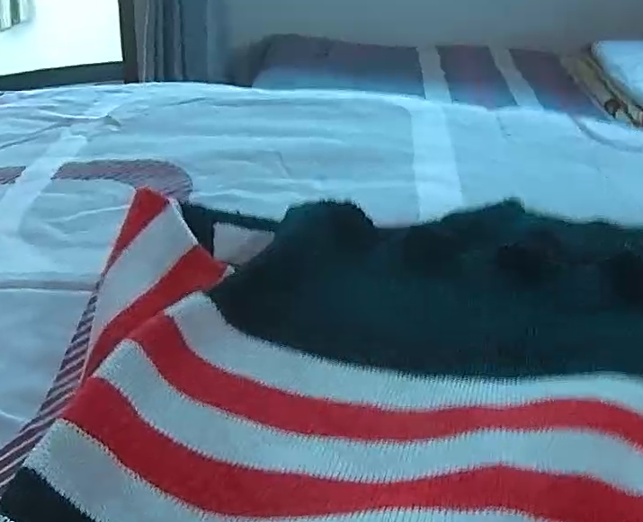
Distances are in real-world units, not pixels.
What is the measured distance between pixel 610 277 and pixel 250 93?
282 millimetres

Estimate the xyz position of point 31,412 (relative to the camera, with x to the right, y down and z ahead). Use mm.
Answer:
(-106, 50, 223)

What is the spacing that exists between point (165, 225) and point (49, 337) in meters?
0.065

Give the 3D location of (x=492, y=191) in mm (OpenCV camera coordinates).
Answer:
(86, -38, 336)

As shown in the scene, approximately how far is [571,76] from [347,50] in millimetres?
582

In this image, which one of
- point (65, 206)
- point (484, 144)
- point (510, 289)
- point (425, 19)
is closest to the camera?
point (510, 289)

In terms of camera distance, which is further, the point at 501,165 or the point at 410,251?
the point at 501,165

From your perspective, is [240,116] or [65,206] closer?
[65,206]

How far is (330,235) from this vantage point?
0.814 feet

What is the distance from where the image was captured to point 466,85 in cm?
149.6

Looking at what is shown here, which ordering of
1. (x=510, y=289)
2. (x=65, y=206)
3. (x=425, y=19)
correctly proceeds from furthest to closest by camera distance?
(x=425, y=19)
(x=65, y=206)
(x=510, y=289)

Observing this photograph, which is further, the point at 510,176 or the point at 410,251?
the point at 510,176

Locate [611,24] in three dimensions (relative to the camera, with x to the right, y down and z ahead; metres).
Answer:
(0.799, -0.725, 1.728)

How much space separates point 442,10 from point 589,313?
1.692 meters

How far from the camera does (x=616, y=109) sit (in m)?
1.391

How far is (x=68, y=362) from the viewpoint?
0.246m

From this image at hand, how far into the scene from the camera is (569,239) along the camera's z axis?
0.938 ft

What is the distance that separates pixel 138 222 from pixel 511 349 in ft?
0.495

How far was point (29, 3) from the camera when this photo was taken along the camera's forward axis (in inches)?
123.62

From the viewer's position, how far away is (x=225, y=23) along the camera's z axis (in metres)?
1.758

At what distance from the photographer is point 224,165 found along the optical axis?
0.350m

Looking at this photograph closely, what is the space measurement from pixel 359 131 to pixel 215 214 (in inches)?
5.32

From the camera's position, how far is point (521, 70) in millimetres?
1644
